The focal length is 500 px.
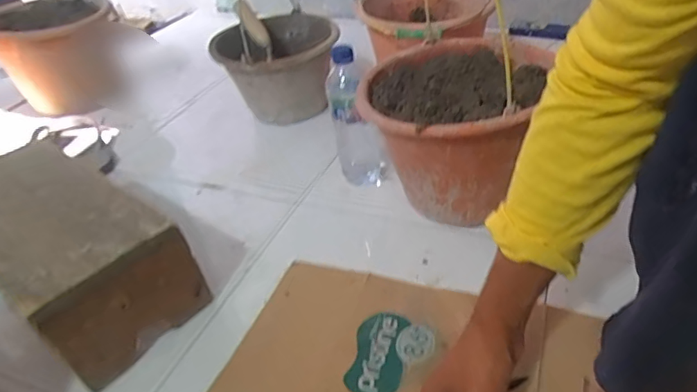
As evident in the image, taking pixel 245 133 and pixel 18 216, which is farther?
pixel 245 133

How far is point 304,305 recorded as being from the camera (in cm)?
65.9

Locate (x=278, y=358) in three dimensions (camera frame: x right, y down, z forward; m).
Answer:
(-0.080, 0.194, 0.603)

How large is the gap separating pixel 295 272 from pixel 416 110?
27.5cm

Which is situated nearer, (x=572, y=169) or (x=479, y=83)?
(x=572, y=169)

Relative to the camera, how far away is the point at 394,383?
0.545 meters

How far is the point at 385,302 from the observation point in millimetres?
640

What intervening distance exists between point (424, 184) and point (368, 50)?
0.752m

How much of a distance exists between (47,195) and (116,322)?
205 millimetres

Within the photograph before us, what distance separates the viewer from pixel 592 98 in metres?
0.344

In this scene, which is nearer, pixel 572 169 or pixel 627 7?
pixel 627 7

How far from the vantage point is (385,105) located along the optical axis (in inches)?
27.16

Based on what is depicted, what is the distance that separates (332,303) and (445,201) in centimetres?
20.9

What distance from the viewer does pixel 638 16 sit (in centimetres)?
27.8

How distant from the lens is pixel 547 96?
367 mm

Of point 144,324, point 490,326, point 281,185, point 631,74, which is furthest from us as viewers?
point 281,185

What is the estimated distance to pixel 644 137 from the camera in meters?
0.350

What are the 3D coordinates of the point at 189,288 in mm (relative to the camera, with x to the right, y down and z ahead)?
(-192, 114, 643)

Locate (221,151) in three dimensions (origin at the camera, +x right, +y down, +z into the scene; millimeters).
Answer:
(-238, -84, 1001)

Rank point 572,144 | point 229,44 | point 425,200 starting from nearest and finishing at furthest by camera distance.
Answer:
point 572,144, point 425,200, point 229,44

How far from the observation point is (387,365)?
22.13 inches

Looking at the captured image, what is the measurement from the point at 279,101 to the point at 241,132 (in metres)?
0.114

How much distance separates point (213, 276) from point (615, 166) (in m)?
0.552
